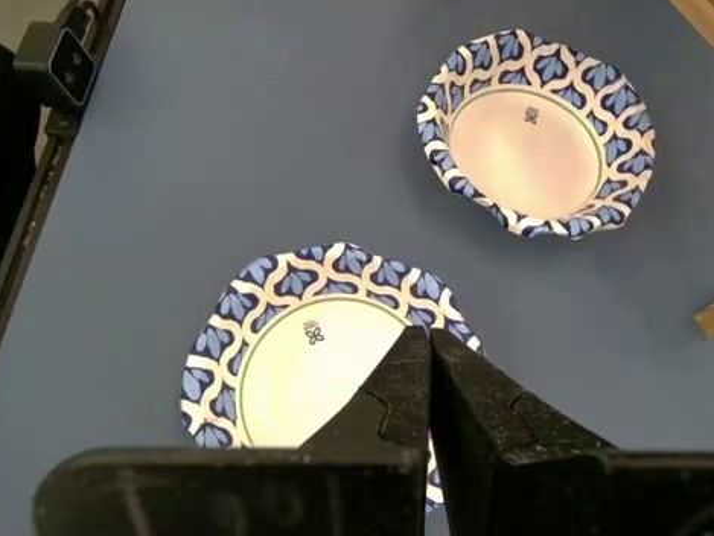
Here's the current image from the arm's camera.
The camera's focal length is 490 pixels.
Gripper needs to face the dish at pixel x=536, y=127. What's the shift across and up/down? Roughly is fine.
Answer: To face the dish at pixel x=536, y=127 head-on, the hand should translate 11 cm right and 2 cm up.
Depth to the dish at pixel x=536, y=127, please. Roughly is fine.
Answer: In this image, the depth of the dish at pixel x=536, y=127 is roughly 39 cm.
